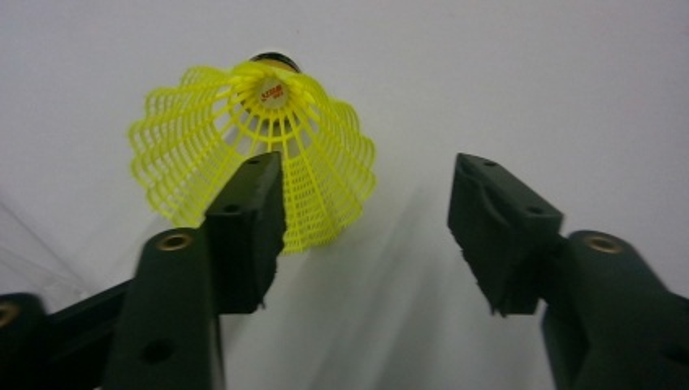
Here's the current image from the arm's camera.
| the point at [259, 36] camera depth | 0.189 m |
| distance camera to the point at [226, 30] | 0.194 m |
| front-most of the point at [369, 260], the point at [135, 184] | the point at [369, 260] |
| the point at [369, 260]–the point at [602, 246] distance | 0.067 m |
| more distant of the point at [602, 246] / the point at [546, 187] | the point at [546, 187] |
| range to the point at [382, 67] | 0.171 m |
